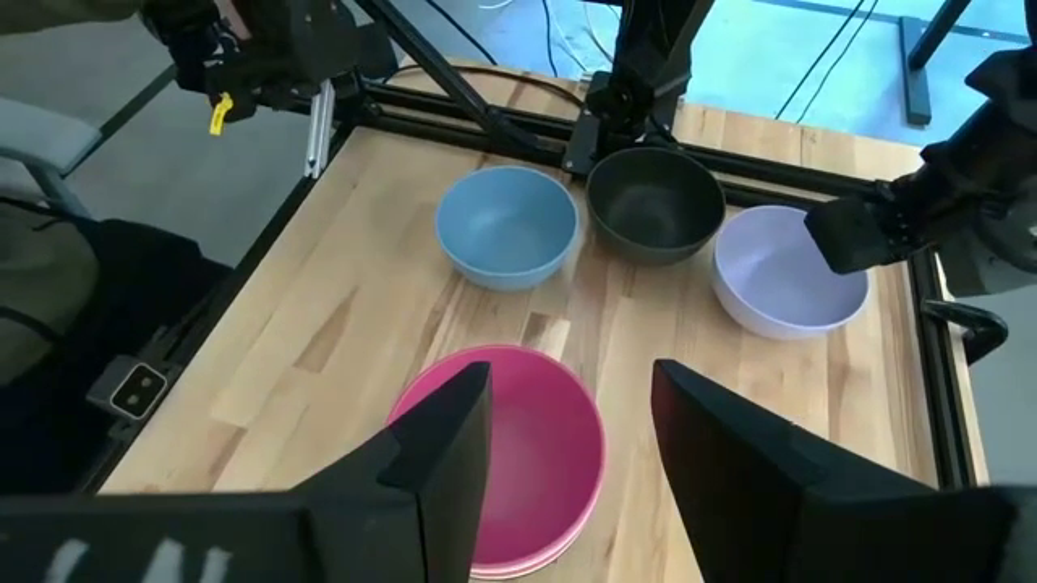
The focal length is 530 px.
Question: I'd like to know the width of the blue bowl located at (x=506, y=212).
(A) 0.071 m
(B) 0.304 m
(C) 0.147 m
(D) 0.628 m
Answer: C

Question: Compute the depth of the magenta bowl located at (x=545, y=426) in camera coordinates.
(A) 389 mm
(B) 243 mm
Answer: A

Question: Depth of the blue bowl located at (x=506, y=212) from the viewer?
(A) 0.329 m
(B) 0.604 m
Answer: B

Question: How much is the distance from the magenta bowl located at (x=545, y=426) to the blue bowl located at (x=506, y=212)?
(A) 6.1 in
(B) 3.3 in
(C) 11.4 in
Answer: C

